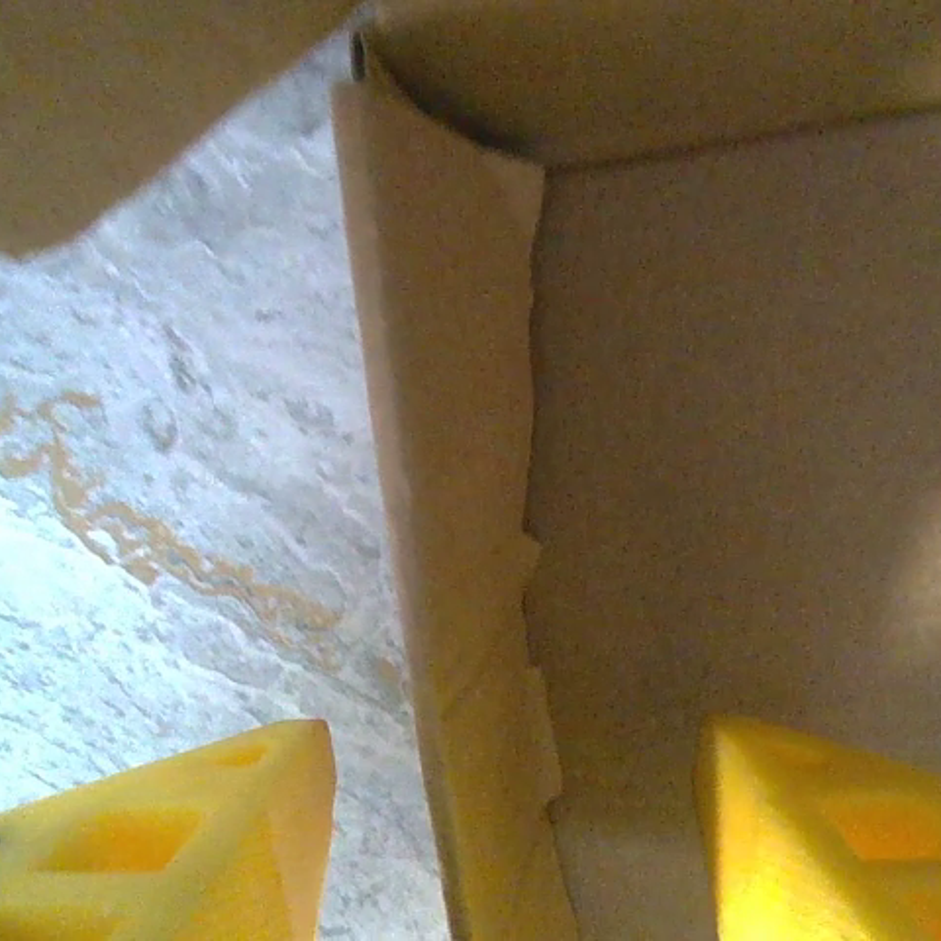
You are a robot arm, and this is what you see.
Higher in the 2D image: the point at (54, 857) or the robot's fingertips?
The robot's fingertips are higher in the 2D image.
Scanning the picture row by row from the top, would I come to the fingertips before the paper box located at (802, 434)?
No.
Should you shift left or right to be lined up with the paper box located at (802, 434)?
Right!
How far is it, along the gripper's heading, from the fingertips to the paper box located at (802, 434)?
2.6 cm or so.
